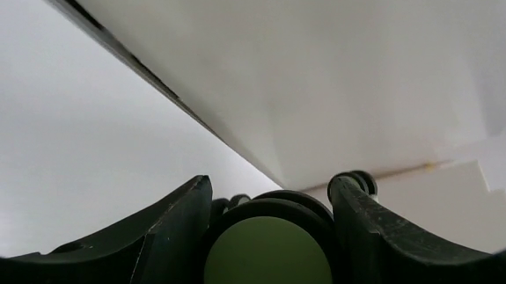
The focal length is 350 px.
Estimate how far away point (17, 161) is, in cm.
23.2
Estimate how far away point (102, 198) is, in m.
0.297
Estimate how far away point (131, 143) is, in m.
0.346
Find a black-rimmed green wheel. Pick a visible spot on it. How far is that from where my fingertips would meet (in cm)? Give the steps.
Where the fingertips would meet: at (263, 182), depth: about 14.9 cm
Black-rimmed green wheel: at (268, 281), depth: about 10.6 cm
Forward = object depth - fingertip depth = 10.6 - 14.9 = -4.3 cm
Right of the fingertips: about 0.3 cm
Down from the fingertips: about 2.6 cm
Distance = sqrt(forward^2 + right^2 + down^2) = sqrt((-4.3)^2 + 0.3^2 + 2.6^2) = 5.0 cm
